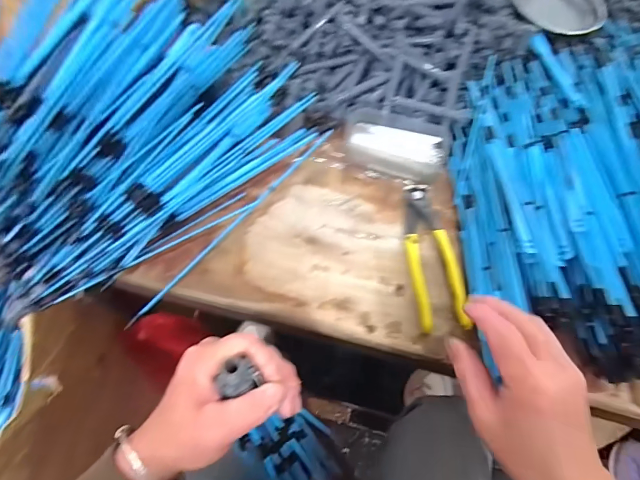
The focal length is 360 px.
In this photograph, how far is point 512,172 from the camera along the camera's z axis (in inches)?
15.26

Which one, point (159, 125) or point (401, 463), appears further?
point (401, 463)

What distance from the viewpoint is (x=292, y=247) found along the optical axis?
0.385 meters

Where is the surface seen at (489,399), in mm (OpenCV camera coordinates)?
(109, 102, 228)

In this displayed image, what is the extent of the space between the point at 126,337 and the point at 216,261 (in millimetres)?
287

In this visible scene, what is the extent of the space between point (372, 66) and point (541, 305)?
0.369 meters

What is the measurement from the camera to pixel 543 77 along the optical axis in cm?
43.6

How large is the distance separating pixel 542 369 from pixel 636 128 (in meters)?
0.305

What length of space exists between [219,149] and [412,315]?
0.272 metres

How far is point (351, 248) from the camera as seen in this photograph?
0.387 m

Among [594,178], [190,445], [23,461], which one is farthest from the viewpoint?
[23,461]

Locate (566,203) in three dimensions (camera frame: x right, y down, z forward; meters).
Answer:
(0.242, -0.036, 0.346)

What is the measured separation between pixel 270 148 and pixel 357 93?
0.441 ft

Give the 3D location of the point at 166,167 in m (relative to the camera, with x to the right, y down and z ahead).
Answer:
(-0.157, -0.075, 0.381)

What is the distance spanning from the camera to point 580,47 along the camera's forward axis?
43.9cm

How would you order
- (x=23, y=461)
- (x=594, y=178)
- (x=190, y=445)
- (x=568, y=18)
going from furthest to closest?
(x=568, y=18)
(x=23, y=461)
(x=594, y=178)
(x=190, y=445)

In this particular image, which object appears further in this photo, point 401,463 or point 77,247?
point 401,463

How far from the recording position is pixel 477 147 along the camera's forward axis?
0.419 meters

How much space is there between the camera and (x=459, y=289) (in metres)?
0.355

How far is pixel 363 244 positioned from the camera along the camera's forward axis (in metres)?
0.389

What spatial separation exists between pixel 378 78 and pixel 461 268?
0.261 metres

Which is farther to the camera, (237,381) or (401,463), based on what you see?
(401,463)

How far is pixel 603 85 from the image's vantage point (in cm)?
38.8
